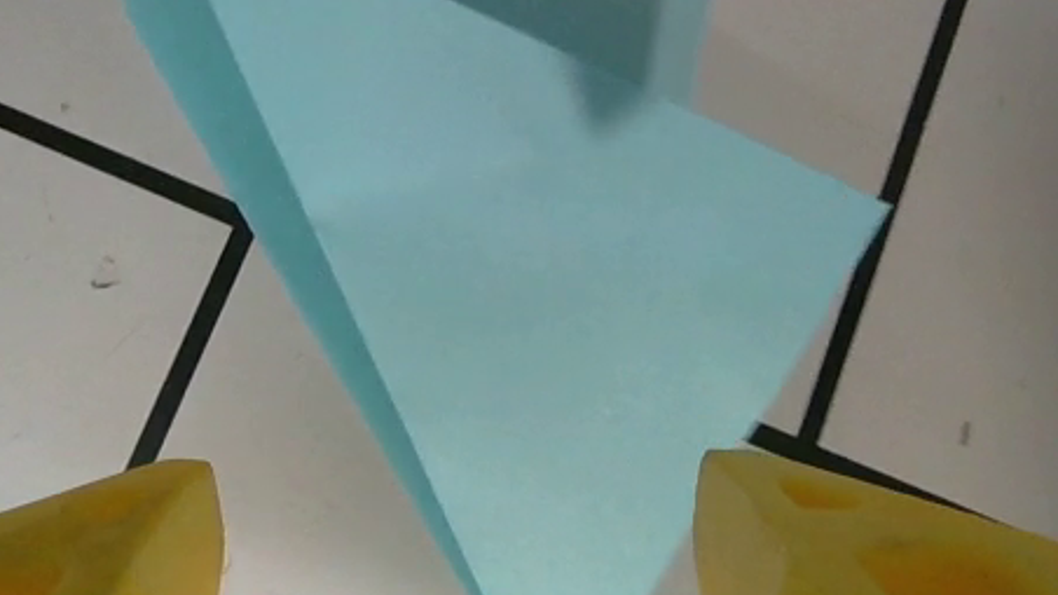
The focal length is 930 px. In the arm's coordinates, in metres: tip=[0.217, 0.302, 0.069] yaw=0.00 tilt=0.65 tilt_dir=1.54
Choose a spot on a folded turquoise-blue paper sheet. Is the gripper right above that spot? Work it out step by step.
Folded turquoise-blue paper sheet: pixel (483, 275)
Going straight down, the gripper lands at: (448, 464)
Offset right in the image ≈ 0.005 m
Offset up in the image ≈ 0.025 m
Image right, in the arm's axes = (cos(yaw), sin(yaw)) = (cos(0.00), sin(0.00)) = (1.000, 0.000)
Image up, in the arm's axes = (-sin(yaw), cos(yaw)) = (0.000, 1.000)
Move = offset right · image right + offset up · image up = 0.005 · (1.000, 0.000) + 0.025 · (0.000, 1.000) = (0.005, 0.025) m
Target = tip + move = (0.217, 0.302) + (0.005, 0.025) = (0.222, 0.327) m
Distance to move = √(0.005² + 0.025²) = 0.025 m
Lined up (within 0.02 m)? 0.025 ≥ 0.02, so no
